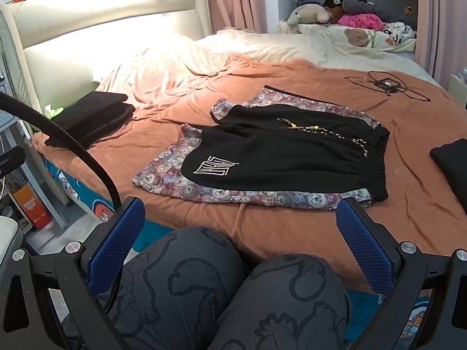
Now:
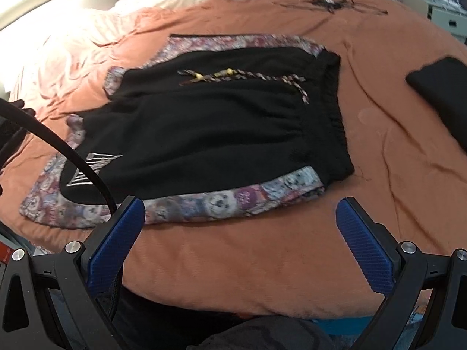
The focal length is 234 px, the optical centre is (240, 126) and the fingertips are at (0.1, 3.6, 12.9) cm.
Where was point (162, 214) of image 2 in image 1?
[280, 200]
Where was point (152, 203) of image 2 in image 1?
[273, 193]
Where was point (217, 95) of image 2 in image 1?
[312, 141]
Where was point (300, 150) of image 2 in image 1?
[361, 180]
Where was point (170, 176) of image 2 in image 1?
[285, 180]
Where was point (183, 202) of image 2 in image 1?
[295, 195]
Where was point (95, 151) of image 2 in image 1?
[215, 156]
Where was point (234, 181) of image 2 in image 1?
[324, 189]
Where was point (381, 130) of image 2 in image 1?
[407, 181]
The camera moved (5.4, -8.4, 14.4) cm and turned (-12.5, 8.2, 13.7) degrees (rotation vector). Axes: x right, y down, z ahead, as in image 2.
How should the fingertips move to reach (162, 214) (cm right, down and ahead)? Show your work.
Match in image 1: (280, 200)
Lens distortion: too large to triangulate
Depth ≈ 22.3 cm
Right of the camera ≈ -8.2 cm
Down from the camera ≈ 9.3 cm
From the fingertips = (right, down, depth) - fingertips = (-8.2, 9.3, 22.3) - (0.1, 3.6, 12.9) = (-8.3, 5.7, 9.4) cm
Between the fingers? no
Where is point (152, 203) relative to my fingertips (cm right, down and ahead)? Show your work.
Match in image 1: (273, 193)
Lens distortion: too large to triangulate
Depth ≈ 23.0 cm
Right of the camera ≈ -9.6 cm
Down from the camera ≈ 8.4 cm
From the fingertips = (right, down, depth) - fingertips = (-9.6, 8.4, 23.0) - (0.1, 3.6, 12.9) = (-9.7, 4.8, 10.1) cm
Between the fingers? no
